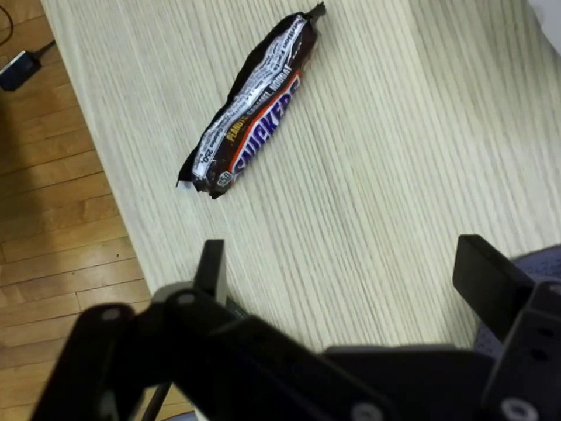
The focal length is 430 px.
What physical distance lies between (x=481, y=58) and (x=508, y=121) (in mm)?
43

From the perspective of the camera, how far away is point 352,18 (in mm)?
272

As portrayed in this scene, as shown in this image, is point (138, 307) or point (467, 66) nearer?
point (467, 66)

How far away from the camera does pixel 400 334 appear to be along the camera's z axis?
30.2cm

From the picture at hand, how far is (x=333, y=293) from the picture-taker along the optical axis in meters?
0.30

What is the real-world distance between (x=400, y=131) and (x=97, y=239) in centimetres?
91.1

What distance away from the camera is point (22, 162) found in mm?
1016

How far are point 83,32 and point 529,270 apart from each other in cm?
33.6

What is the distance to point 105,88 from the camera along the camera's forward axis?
0.30 m

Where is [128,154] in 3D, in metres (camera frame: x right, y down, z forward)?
(-0.111, -0.041, 0.306)

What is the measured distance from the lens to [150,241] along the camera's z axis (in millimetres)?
315

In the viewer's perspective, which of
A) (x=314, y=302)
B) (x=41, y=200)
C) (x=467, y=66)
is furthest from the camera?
(x=41, y=200)

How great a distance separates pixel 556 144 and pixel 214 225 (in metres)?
0.23

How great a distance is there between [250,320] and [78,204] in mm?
1032

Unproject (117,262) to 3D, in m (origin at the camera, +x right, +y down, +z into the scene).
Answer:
(-0.395, 0.127, 1.022)

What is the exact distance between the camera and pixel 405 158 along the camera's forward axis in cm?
28.3

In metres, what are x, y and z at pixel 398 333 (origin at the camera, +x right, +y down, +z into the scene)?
(0.081, 0.086, 0.302)

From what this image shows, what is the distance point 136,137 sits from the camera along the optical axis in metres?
0.30

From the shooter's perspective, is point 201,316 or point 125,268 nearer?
point 201,316

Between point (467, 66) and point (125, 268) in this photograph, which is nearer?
point (467, 66)

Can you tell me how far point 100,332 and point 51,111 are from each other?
105.3 centimetres

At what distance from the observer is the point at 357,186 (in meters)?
0.29

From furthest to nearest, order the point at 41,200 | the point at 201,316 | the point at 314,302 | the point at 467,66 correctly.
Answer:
the point at 41,200, the point at 314,302, the point at 467,66, the point at 201,316
